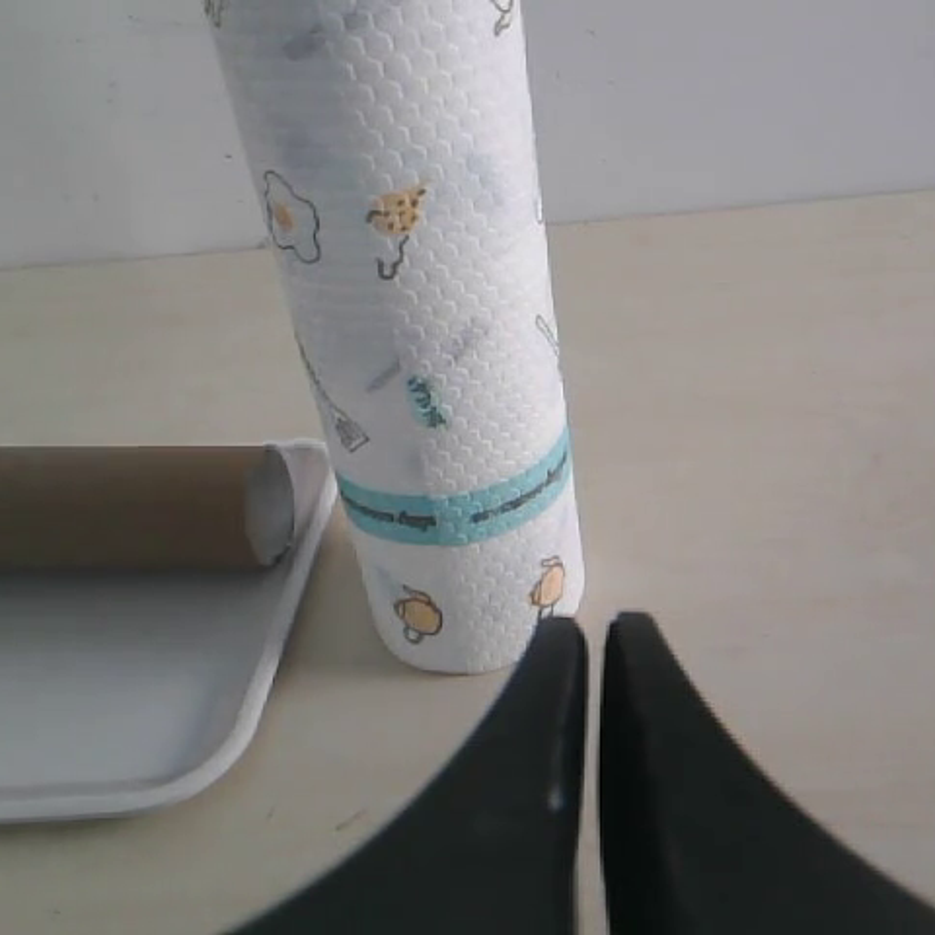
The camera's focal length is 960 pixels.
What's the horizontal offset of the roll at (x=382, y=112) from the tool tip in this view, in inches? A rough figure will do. 2in to the left
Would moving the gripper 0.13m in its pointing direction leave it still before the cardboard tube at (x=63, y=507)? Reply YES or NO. YES
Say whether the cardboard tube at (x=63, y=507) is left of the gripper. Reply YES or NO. YES
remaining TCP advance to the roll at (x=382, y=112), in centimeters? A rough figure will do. 15cm
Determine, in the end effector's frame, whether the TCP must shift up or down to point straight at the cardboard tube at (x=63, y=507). down
